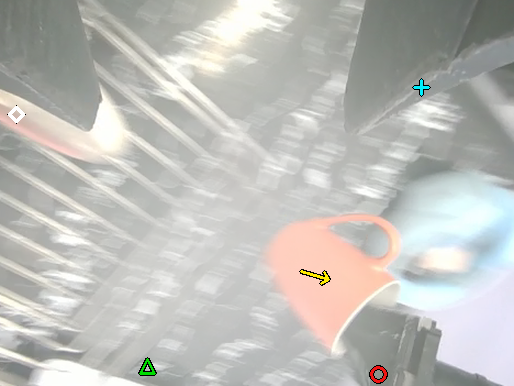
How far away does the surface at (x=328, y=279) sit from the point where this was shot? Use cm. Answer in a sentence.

The estimated depth of the surface at (x=328, y=279) from the camera is 33.8 cm.

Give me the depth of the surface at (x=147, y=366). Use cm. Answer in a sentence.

From where the picture was taken, the surface at (x=147, y=366) is about 56.9 cm away.

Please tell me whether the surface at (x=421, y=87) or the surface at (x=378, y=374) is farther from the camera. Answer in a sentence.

In this photo, of the surface at (x=421, y=87) and the surface at (x=378, y=374), the more distant one is the surface at (x=378, y=374).

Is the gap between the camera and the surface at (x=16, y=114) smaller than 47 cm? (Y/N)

Y

